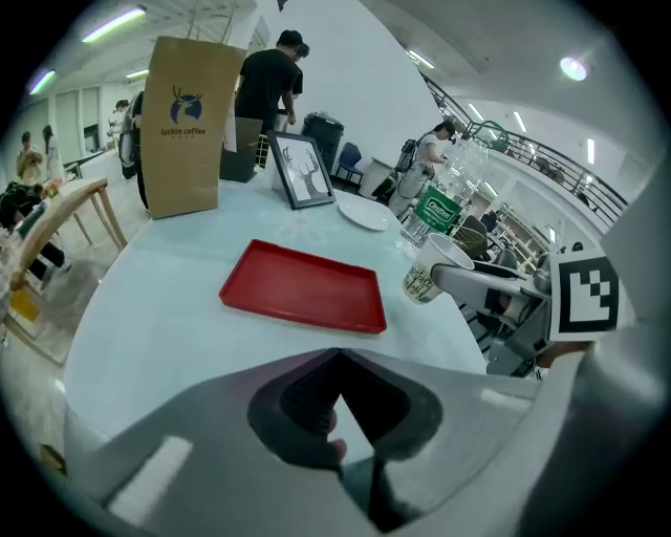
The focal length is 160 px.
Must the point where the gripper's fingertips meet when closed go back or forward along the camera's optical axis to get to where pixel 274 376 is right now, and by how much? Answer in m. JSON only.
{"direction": "back", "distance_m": 0.044}

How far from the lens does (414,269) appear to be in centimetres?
19.9

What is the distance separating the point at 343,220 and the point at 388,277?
180mm

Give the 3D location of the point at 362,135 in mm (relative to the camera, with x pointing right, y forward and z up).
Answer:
(419, 2178, 2268)

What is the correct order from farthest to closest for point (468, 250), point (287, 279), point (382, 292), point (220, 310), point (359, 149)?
point (359, 149), point (468, 250), point (382, 292), point (287, 279), point (220, 310)

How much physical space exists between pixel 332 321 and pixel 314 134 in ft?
7.928

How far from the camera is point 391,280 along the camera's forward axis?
0.927 ft

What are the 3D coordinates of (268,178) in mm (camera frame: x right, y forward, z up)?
(-179, 363, 241)

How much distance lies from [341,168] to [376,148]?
2.449 ft

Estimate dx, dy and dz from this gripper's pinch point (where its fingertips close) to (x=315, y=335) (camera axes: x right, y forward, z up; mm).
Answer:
(-33, 59, -19)

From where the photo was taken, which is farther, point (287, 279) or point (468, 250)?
point (468, 250)

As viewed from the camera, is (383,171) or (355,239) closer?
(355,239)

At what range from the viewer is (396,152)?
2.439 metres

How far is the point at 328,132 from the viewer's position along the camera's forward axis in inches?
67.33

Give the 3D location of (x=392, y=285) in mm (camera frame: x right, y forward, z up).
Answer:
(99, 273, -27)

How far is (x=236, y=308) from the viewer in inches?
6.11

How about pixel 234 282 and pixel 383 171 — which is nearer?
pixel 234 282

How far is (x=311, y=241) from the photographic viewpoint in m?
0.281

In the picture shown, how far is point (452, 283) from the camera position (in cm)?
14.3

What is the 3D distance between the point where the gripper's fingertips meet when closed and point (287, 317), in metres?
0.083

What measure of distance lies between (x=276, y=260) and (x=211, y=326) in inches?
4.70

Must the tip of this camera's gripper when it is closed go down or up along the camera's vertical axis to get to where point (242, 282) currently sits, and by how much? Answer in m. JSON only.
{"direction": "up", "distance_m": 0.039}

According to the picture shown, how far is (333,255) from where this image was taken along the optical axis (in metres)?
0.276

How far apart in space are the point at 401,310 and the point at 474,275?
13.2 cm

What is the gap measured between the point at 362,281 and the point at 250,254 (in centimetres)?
17.3

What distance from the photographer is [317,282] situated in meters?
0.217

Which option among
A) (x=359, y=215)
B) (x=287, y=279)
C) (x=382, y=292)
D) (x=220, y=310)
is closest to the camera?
(x=220, y=310)
